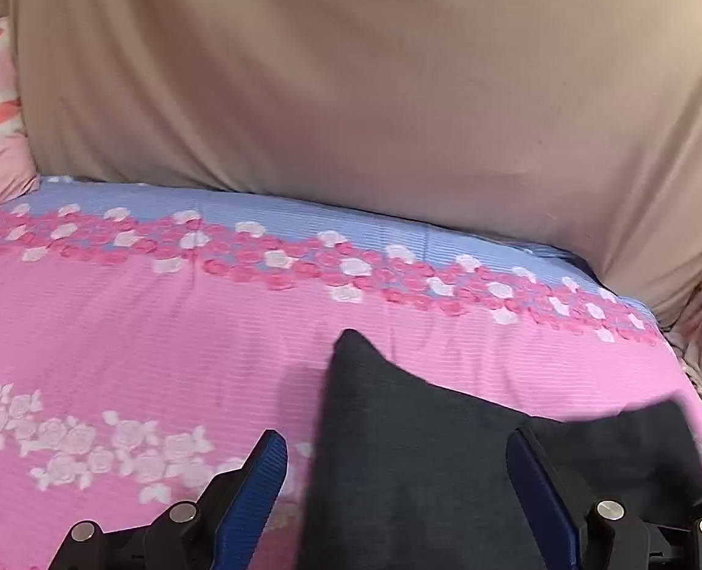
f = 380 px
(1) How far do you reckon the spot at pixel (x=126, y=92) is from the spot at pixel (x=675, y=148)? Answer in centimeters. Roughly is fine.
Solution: Estimated: 80 cm.
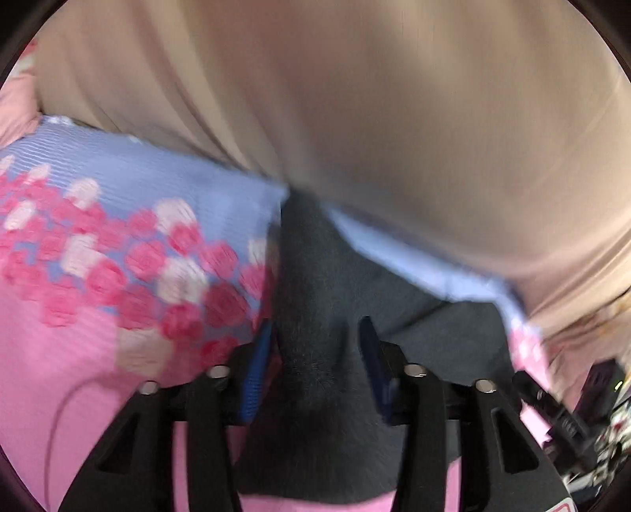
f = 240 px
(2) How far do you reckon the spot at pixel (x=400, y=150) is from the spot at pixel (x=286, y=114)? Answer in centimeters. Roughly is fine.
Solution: Estimated: 9 cm.
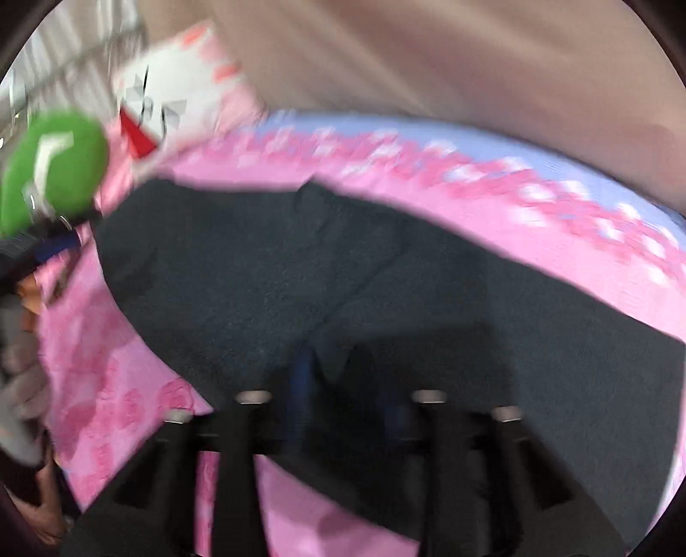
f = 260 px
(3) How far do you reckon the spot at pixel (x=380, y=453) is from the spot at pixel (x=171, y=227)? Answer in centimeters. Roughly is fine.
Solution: Estimated: 28 cm.
